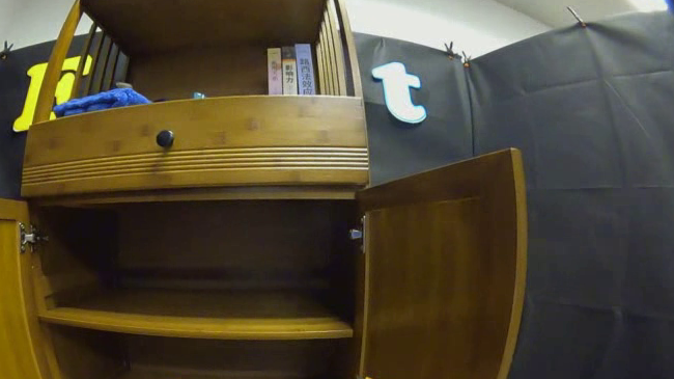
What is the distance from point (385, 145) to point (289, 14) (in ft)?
1.93

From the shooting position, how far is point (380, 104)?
1.17m

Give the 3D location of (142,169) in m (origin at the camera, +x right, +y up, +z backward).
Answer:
(-0.265, 0.039, -0.402)

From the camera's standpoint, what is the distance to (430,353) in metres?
0.27

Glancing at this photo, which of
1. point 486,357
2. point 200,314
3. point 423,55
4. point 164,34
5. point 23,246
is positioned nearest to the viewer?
point 486,357

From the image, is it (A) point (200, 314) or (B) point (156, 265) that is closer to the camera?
(A) point (200, 314)

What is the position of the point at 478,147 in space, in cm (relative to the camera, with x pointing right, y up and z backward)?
(57.6, 20.3, -125.4)

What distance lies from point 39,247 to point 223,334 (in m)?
0.35

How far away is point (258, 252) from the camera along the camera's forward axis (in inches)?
32.01

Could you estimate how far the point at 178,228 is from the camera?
768 mm

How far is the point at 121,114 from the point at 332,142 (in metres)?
0.32

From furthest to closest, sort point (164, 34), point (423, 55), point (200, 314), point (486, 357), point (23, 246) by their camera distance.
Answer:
point (423, 55) → point (164, 34) → point (200, 314) → point (23, 246) → point (486, 357)

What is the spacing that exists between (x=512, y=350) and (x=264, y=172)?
372 millimetres

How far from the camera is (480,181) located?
0.23m

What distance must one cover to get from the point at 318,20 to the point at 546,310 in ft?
3.76

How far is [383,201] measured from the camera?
398 millimetres

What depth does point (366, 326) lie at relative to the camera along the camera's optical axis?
425mm

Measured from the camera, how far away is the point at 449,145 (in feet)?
4.02

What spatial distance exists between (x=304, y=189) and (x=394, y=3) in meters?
1.41

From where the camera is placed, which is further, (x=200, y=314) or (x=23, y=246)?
(x=200, y=314)

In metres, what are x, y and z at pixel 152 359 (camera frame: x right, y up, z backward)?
(-0.483, -0.516, -0.679)

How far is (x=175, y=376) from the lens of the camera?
25.91 inches

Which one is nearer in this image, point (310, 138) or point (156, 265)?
point (310, 138)
